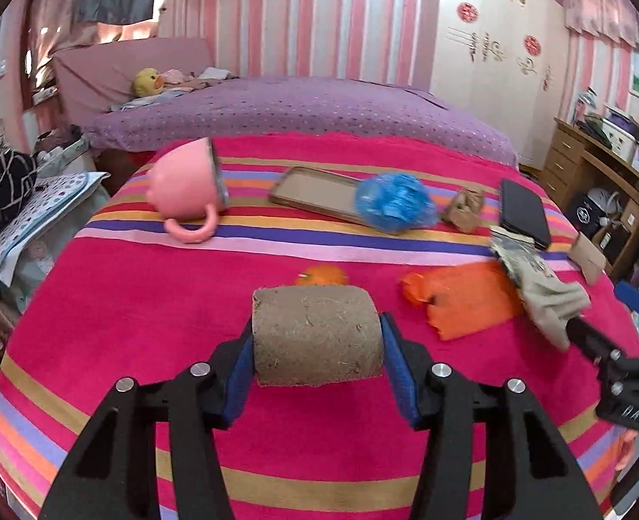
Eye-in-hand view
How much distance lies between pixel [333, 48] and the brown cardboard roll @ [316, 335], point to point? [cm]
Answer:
291.8 centimetres
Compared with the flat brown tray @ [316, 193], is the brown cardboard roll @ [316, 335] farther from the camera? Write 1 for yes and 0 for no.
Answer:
0
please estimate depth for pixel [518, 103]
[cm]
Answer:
166.0 centimetres
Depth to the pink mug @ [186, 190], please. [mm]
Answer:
209 millimetres
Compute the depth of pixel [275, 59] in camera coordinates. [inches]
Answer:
85.2 inches
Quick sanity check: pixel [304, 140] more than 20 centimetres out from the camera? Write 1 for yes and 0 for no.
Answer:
1
